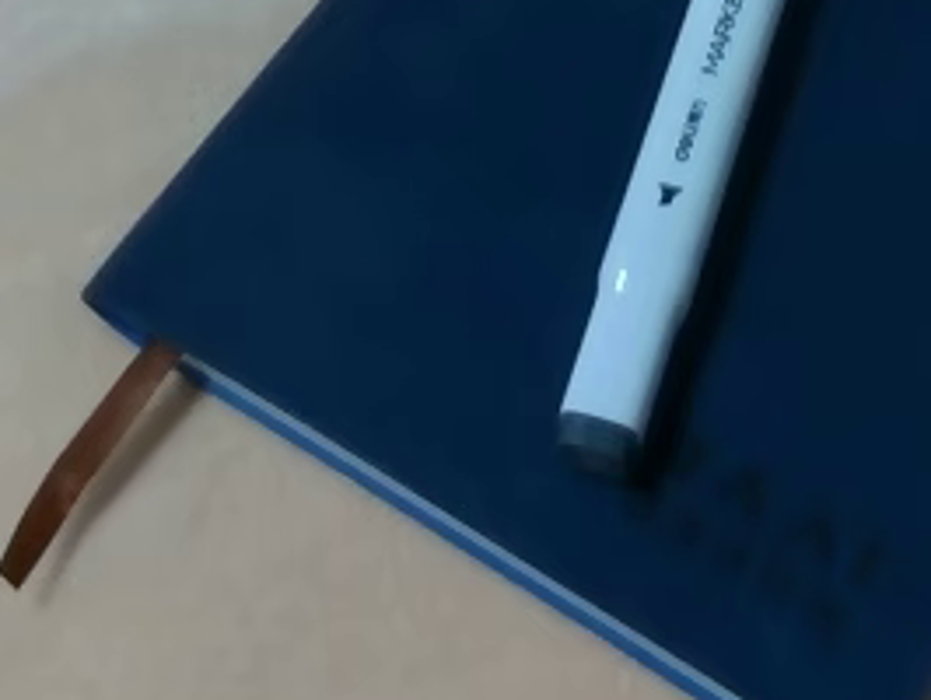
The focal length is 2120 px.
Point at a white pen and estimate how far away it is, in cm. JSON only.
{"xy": [663, 232], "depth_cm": 34.8}
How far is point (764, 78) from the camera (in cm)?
37.7
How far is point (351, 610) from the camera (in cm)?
33.8
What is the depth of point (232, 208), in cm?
36.6
